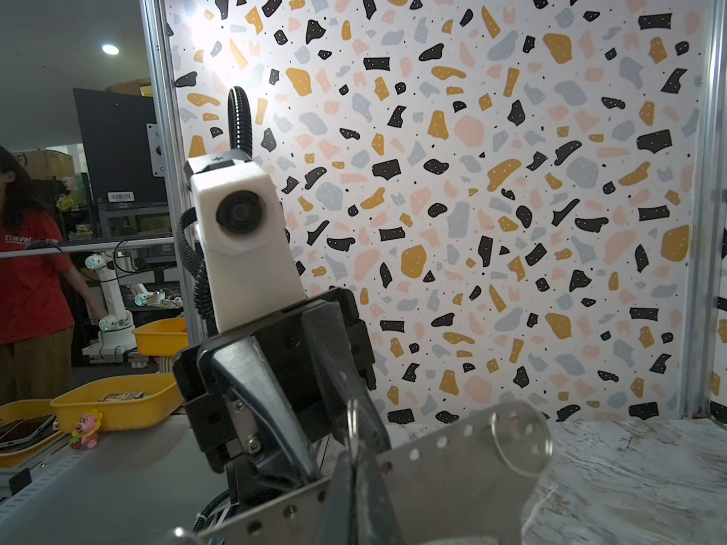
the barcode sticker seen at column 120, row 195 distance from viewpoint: 78 centimetres
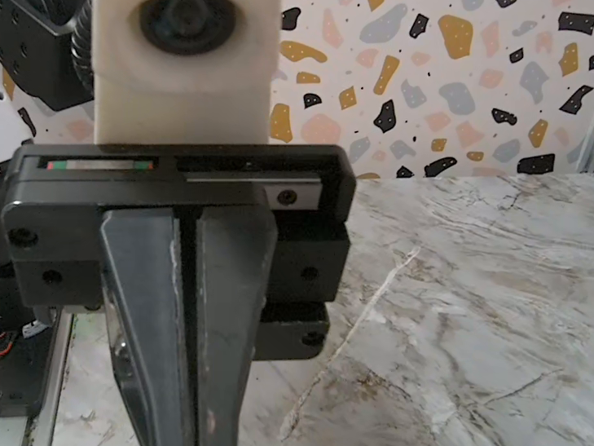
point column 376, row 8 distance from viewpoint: 73 centimetres
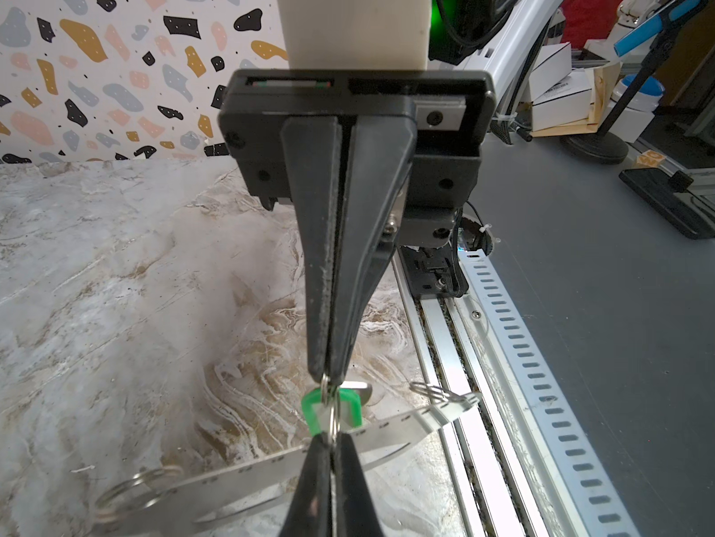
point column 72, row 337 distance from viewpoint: 30 centimetres
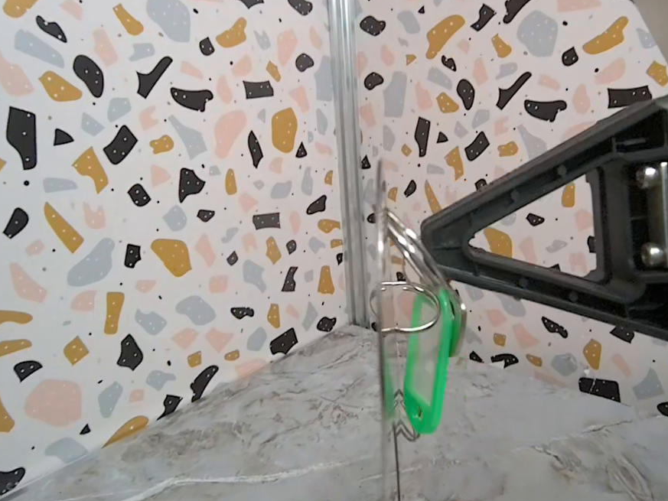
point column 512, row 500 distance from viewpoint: 48 centimetres
